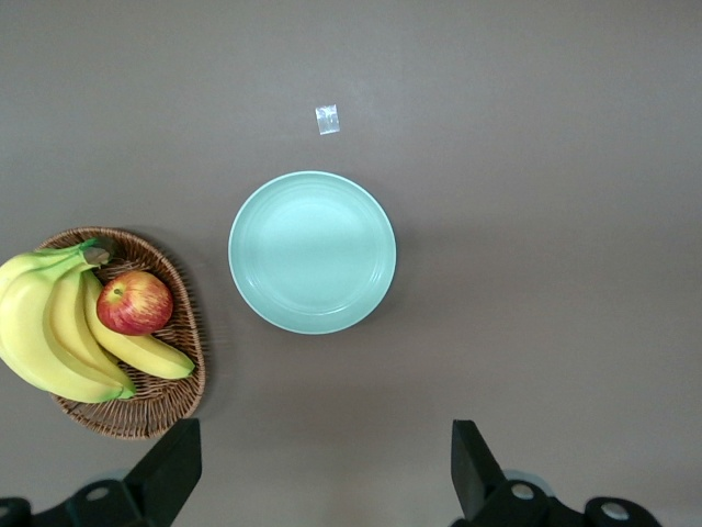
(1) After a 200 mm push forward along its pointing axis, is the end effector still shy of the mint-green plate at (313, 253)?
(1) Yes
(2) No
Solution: 1
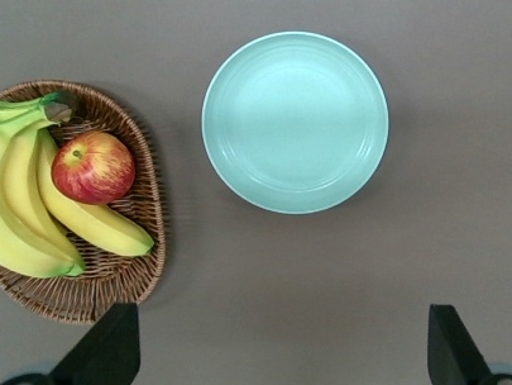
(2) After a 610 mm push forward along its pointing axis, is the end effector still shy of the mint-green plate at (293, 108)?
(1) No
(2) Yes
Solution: 1
